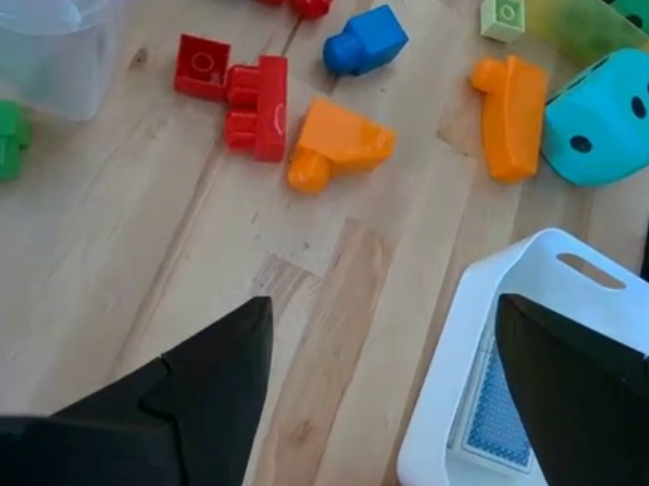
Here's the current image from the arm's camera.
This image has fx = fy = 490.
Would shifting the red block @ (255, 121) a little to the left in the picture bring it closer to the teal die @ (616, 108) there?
No.

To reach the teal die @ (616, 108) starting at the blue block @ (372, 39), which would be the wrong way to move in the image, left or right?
Left.

